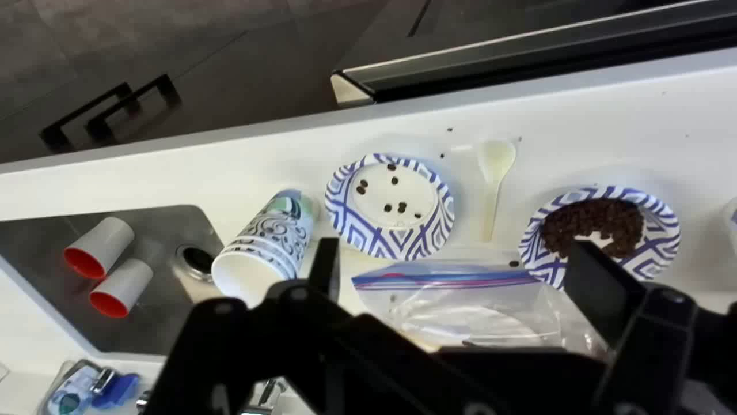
sink (x, y) ... [133, 334]
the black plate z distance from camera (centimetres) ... can't see any black plate
